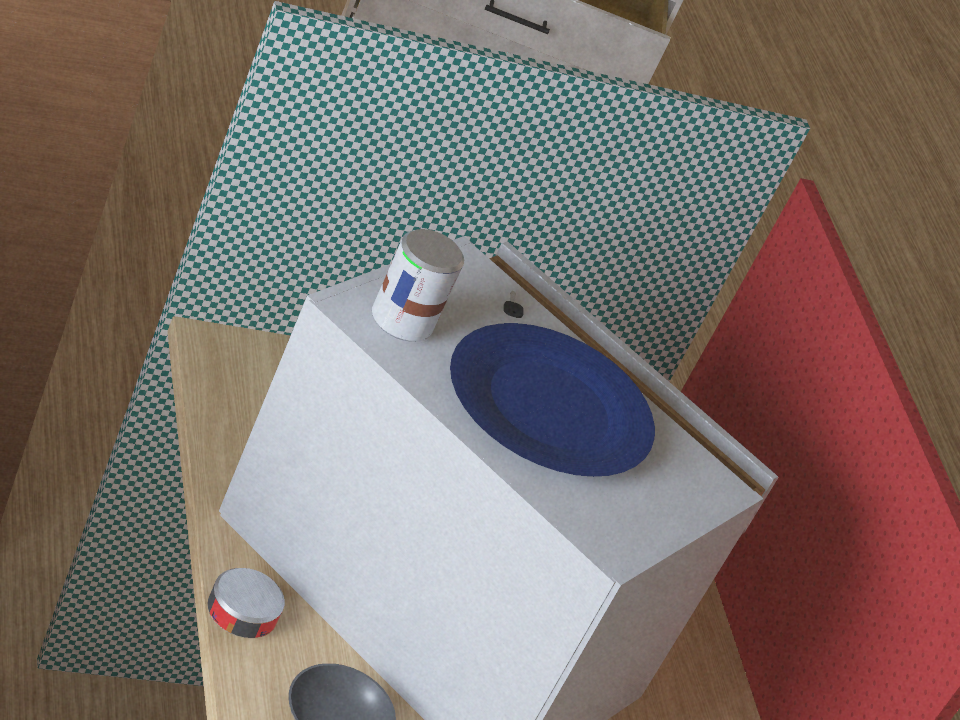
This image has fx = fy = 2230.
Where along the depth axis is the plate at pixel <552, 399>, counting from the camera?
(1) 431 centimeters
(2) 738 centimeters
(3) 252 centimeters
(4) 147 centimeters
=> (3)
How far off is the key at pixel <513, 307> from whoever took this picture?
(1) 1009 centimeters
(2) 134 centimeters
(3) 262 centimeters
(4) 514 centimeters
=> (3)
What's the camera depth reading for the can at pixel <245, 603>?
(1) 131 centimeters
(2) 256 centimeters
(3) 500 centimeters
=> (2)
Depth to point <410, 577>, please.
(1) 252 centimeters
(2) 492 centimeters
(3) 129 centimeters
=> (1)
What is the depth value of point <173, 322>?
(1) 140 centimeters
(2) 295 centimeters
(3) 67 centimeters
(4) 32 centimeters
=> (2)
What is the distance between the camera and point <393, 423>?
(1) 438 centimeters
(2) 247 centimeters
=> (2)
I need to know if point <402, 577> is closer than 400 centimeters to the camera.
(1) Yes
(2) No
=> (1)
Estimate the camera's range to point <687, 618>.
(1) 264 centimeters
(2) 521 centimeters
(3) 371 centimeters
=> (1)
